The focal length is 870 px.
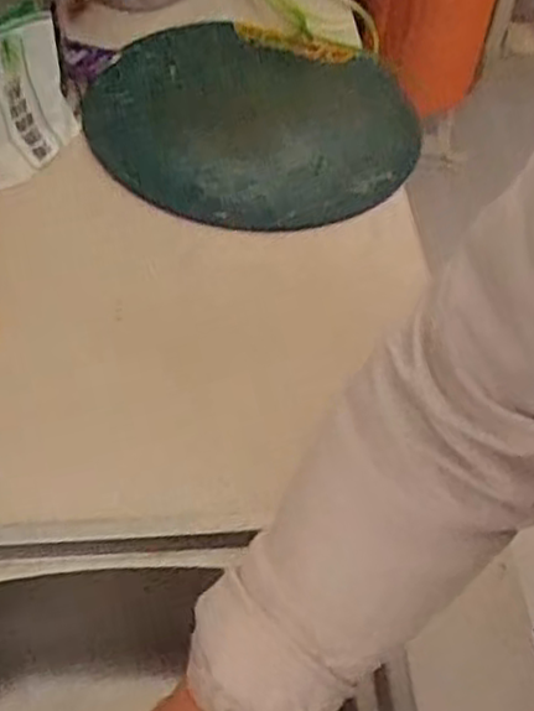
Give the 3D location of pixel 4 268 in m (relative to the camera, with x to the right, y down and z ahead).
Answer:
(-0.249, -0.082, 0.815)

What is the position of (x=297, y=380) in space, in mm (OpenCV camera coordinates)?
(36, 31, 1035)

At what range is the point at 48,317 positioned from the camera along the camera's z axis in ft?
2.88

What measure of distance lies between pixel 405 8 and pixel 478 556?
54.29 inches

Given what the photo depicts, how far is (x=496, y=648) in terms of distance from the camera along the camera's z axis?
55.4cm

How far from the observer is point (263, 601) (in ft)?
1.41

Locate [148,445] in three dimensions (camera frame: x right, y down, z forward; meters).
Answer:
(-0.136, 0.103, 0.985)

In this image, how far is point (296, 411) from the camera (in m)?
1.04

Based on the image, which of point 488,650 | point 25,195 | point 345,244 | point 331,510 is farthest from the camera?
point 345,244

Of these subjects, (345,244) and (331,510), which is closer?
(331,510)

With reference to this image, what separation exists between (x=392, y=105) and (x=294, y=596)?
60.3 centimetres

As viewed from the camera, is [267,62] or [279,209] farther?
[267,62]

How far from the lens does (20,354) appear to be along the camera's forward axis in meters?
0.88

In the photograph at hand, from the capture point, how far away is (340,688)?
1.414 ft

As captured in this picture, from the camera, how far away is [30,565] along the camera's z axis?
0.58 m

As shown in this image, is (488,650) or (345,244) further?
(345,244)

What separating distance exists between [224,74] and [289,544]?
0.60m

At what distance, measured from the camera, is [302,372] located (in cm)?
103.3

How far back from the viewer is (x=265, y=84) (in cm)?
90.0

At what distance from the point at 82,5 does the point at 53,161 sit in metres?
0.26

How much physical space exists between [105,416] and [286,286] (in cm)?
25.0

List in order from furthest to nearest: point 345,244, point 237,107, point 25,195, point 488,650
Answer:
point 345,244 → point 237,107 → point 25,195 → point 488,650

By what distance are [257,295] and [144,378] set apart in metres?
0.16
